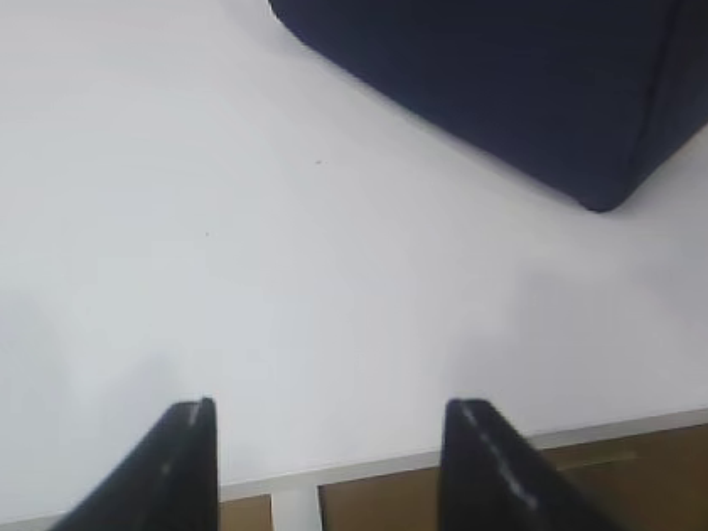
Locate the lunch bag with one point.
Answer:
(550, 16)

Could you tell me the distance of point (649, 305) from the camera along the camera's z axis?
31.1 centimetres

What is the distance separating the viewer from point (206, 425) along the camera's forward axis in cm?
10.7

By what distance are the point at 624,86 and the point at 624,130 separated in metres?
0.018

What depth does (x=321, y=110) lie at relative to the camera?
369 millimetres

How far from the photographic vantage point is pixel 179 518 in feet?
0.306

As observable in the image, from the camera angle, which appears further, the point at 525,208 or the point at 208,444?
the point at 525,208

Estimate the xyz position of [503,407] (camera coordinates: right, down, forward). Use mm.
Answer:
(50, 47, 281)

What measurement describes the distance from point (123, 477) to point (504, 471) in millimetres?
43

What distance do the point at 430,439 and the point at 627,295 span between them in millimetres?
98

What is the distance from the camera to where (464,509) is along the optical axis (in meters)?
0.105

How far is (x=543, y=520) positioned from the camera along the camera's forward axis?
8.6 centimetres

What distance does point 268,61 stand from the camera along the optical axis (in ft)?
1.268

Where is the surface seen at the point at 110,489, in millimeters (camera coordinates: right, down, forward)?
(-26, 24, 90)

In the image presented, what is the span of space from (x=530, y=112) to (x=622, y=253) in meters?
0.065

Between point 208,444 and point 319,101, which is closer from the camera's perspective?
point 208,444

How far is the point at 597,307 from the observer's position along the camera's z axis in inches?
12.17
